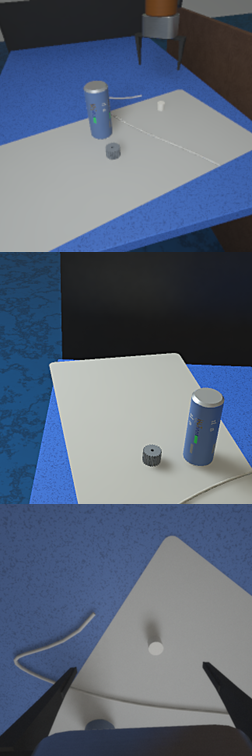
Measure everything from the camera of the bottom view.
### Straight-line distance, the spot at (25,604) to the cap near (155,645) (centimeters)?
17.6 centimetres

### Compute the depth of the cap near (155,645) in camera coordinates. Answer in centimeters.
24.1 centimetres

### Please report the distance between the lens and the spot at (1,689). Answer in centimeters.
30.5 centimetres

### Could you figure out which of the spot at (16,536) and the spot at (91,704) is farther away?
the spot at (91,704)

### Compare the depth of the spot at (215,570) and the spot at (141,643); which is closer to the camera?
the spot at (215,570)

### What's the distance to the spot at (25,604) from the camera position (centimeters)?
25.3 centimetres

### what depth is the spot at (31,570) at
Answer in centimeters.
23.6 centimetres

